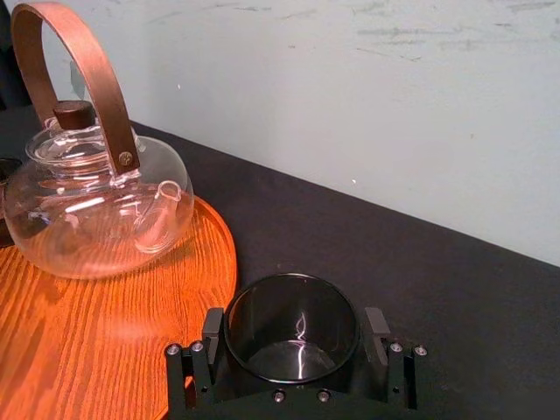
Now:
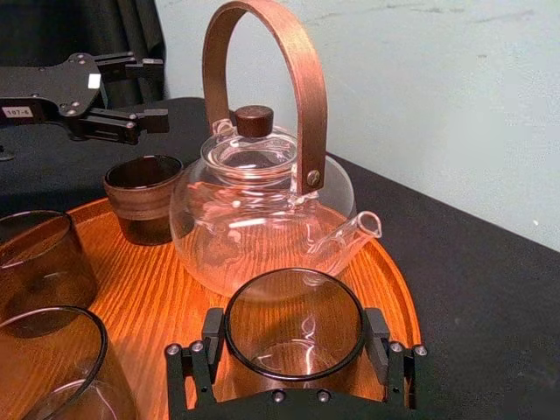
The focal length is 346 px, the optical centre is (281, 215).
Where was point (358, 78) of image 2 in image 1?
[205, 70]
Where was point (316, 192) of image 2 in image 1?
[137, 172]
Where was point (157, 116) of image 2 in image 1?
out of view
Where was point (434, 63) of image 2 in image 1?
[259, 54]
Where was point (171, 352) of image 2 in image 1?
on the gripper
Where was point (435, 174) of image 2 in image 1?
[279, 151]
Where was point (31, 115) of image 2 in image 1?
out of view
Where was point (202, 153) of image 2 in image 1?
[27, 150]
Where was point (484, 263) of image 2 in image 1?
[311, 219]
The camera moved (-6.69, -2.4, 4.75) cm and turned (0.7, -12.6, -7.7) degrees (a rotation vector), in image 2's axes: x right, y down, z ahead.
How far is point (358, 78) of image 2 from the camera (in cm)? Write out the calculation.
Same point in image 1: (205, 70)
Lens distortion: small
Without the rotation = (205, 70) rotated by (-0.7, 12.6, 7.7) degrees = (301, 74)
Parallax in x = 301 - 358 = -57 px
Pixels from centre = 301 - 281 = 20 px
Depth = (focal length · move right - pixels from centre · move ahead) / parallax = (346 · (-6.69) - 20 · 4.75) / (-57) = (-2314.74 - 95) / (-57) = -2409.74 / (-57) = 42.3 cm
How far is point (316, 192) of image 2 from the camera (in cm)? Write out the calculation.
Same point in image 1: (137, 172)
Lens distortion: small
Without the rotation = (137, 172) rotated by (-0.7, 12.6, 7.7) degrees = (226, 166)
Parallax in x = 226 - 316 = -90 px
Pixels from centre = 226 - 281 = -55 px
Depth = (focal length · move right - pixels from centre · move ahead) / parallax = (346 · (-6.69) - (-55) · 4.75) / (-90) = (-2314.74 - (-261.25)) / (-90) = -2053.49 / (-90) = 22.8 cm
